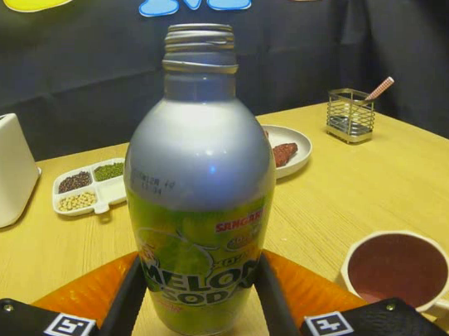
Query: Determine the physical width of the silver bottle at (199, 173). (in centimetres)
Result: About 5.6 cm.
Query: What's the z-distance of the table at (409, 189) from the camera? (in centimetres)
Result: I'd say 29.4 cm.
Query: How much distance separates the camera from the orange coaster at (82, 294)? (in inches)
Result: Close to 3.6 in.
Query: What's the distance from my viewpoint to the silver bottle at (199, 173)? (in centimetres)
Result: 8.4 cm, roughly.
